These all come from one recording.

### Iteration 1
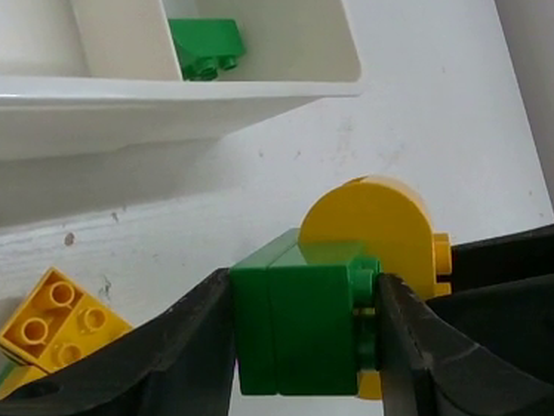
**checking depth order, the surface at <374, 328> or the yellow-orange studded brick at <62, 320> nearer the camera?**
The surface at <374, 328>.

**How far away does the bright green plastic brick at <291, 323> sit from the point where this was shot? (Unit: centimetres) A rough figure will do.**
~13 cm.

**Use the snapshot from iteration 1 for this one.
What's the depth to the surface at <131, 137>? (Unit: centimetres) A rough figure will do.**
~26 cm.

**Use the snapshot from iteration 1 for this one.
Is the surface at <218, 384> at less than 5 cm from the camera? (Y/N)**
N.


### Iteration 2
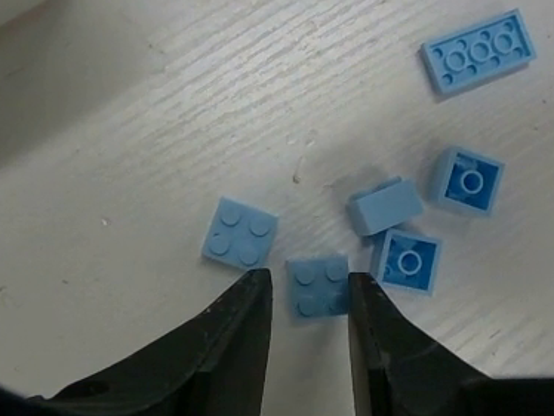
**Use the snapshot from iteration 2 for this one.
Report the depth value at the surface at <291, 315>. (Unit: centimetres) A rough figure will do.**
~16 cm.

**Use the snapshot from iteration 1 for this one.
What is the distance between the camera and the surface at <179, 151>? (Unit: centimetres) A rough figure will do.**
~31 cm.

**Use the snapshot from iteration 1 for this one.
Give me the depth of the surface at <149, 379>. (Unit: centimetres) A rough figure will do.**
~8 cm.

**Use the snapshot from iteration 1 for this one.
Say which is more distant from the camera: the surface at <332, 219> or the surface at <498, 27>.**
The surface at <498, 27>.

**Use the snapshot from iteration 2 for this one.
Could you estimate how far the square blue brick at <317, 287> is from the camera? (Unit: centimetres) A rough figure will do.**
~16 cm.

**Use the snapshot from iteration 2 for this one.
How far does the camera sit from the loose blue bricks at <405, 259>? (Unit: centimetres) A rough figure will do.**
~16 cm.

